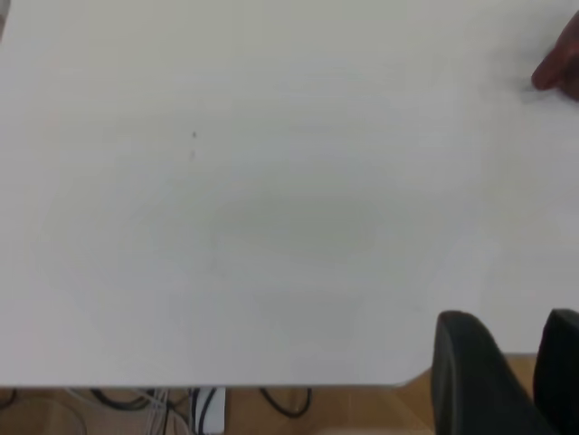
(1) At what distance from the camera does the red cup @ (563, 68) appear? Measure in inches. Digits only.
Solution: 20.1
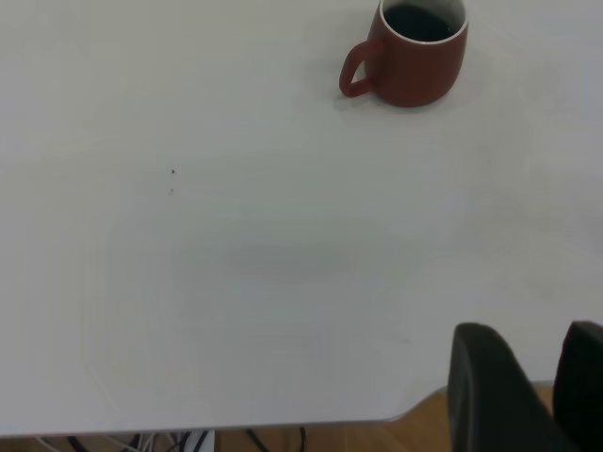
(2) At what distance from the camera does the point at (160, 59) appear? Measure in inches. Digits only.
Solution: 24.1
